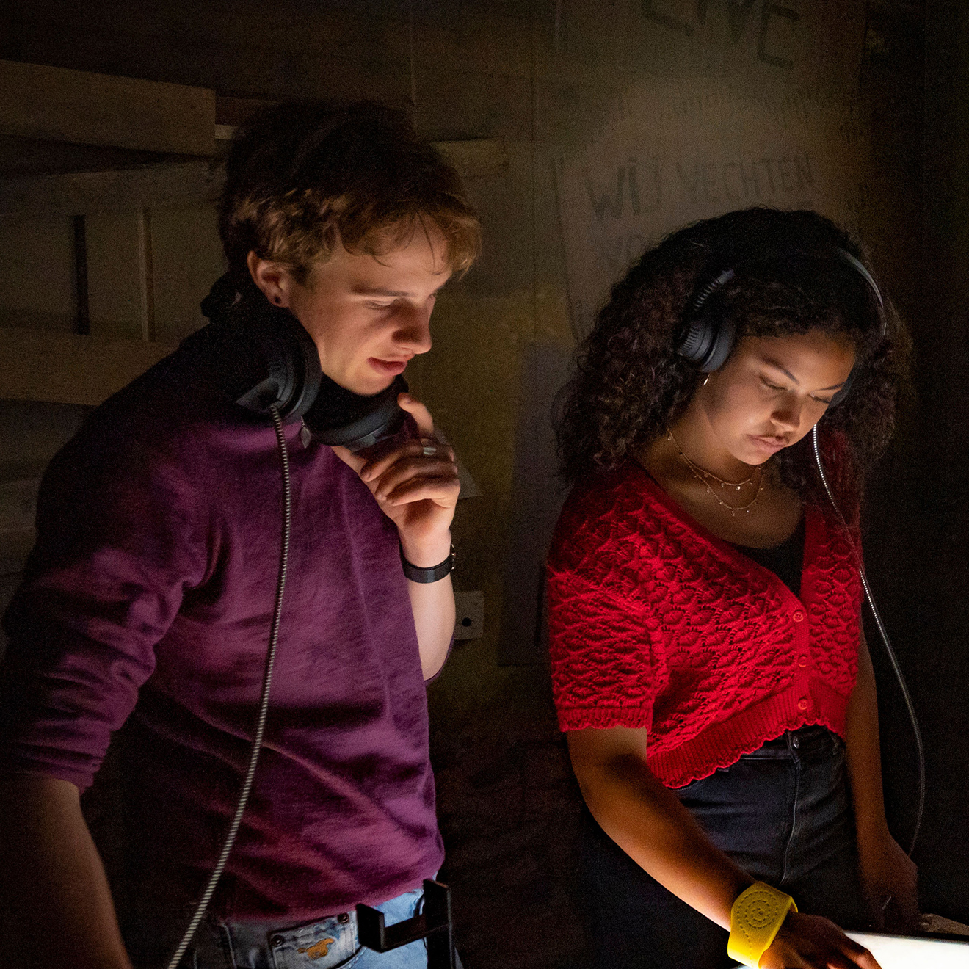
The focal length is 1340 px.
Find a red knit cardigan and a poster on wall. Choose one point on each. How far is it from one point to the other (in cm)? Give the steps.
Red knit cardigan: at (694, 627), depth ≈ 139.8 cm
Poster on wall: at (698, 173), depth ≈ 163.4 cm
Gap across the image ≈ 52.8 cm
Depth gap = 163.4 - 139.8 = 23.6 cm
Total distance = √(gap across the image² + depth gap²) = √(52.8² + 23.6²) = 57.8 cm
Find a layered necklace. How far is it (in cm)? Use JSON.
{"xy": [723, 484], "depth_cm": 149.2}
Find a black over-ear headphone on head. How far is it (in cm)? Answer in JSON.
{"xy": [287, 370], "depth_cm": 113.4}
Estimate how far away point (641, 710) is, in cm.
136.9
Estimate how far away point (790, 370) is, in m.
1.40
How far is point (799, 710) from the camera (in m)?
1.43
